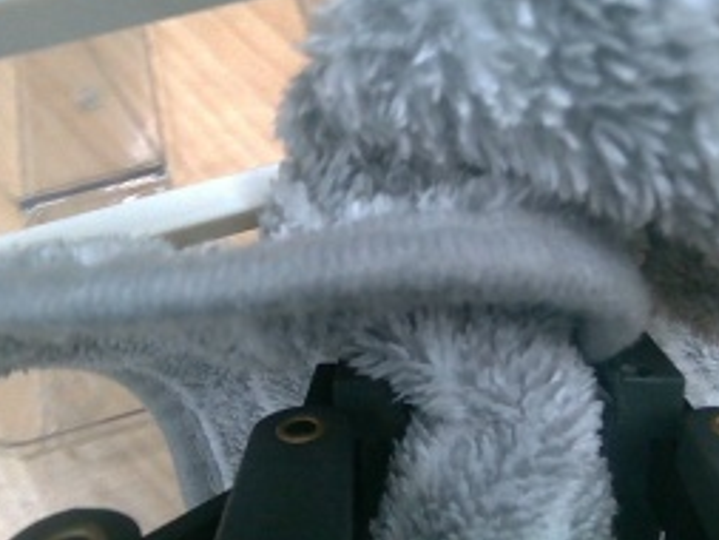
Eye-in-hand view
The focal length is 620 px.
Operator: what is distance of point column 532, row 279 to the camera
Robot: 7.6 cm
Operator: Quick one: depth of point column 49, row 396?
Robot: 18.1 cm
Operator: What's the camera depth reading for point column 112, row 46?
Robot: 23.1 cm
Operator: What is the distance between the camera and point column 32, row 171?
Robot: 21.3 cm
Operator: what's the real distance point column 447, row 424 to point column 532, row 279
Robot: 2.1 cm
